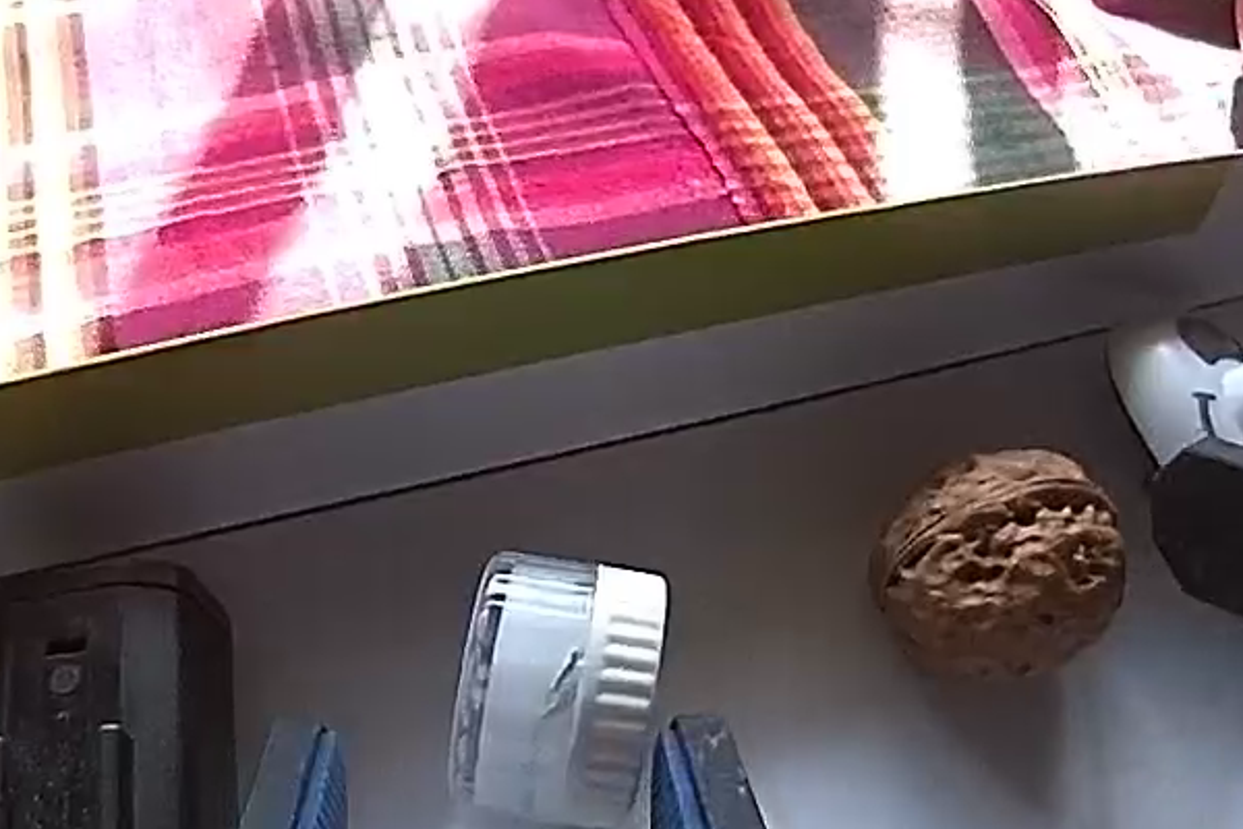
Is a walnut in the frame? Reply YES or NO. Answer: YES.
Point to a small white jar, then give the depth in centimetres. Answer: (558, 711), 11.7 cm
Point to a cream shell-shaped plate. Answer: Not found.
